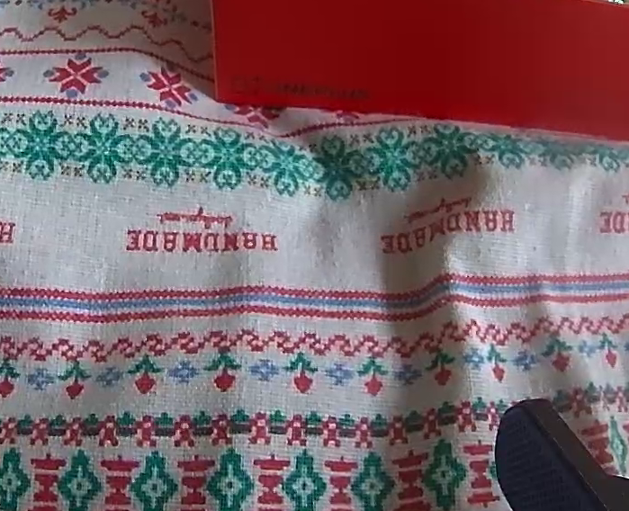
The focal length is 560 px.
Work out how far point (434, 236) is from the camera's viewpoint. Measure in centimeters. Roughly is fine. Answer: 18 centimeters, roughly.
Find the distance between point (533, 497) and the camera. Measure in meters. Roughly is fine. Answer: I'd say 0.10 meters.
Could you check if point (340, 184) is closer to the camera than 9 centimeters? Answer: no
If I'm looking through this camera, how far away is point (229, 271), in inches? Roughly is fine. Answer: It's 7 inches away.
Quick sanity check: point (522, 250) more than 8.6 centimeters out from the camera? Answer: yes
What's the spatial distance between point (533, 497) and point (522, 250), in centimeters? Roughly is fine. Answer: 9 centimeters
